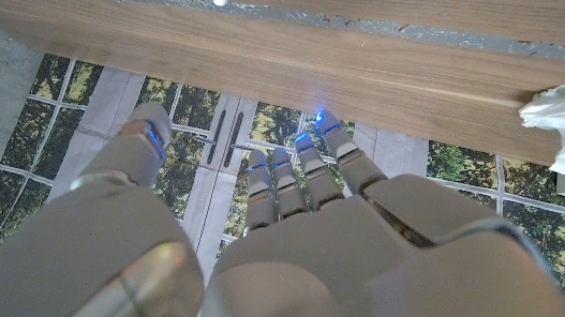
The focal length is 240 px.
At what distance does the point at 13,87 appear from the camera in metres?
0.692

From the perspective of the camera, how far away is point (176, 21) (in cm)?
37.2

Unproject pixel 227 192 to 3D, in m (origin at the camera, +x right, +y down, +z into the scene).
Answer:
(-0.120, 0.068, 0.531)

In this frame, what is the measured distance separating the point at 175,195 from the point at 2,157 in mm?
566

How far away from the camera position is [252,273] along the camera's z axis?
2.62 inches

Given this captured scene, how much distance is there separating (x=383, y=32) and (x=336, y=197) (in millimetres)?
234

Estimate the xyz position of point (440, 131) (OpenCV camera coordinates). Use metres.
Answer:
(0.291, -0.047, 0.438)

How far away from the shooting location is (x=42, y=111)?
2.307 ft

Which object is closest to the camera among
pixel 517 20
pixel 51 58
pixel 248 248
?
pixel 248 248

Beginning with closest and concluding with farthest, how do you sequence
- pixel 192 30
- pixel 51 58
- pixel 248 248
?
1. pixel 248 248
2. pixel 192 30
3. pixel 51 58

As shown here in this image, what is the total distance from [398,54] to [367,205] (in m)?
0.276

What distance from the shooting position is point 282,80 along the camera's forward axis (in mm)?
441

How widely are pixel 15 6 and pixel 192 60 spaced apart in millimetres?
379

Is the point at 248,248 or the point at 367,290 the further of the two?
the point at 248,248

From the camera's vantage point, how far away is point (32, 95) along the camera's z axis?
71.6 cm

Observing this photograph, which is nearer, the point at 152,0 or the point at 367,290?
the point at 367,290

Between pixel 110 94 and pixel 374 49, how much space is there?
0.689m

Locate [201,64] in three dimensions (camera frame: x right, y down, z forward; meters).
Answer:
(-0.163, -0.174, 0.483)

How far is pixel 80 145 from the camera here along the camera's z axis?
2.108ft

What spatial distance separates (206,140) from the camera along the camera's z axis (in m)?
0.569

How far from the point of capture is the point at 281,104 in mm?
546

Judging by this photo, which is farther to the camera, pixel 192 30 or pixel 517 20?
pixel 192 30

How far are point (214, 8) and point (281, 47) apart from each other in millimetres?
100
